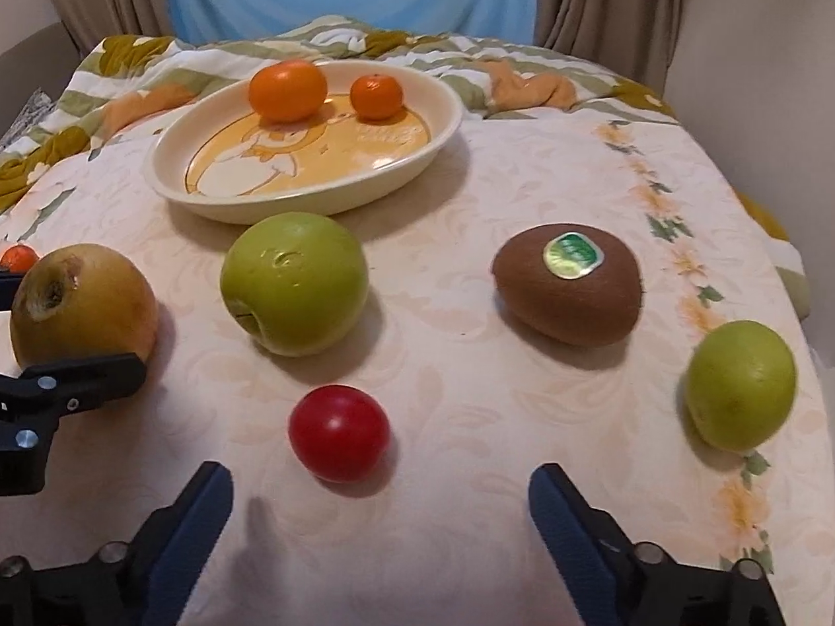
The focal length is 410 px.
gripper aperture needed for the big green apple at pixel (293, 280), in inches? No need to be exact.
2
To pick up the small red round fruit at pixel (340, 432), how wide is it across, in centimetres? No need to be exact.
3
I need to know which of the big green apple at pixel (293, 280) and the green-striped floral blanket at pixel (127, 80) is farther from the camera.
green-striped floral blanket
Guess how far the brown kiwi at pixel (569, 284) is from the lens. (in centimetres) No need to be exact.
13
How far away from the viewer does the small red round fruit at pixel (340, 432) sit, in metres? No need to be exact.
0.12
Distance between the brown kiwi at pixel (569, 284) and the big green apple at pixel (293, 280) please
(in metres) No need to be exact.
0.09
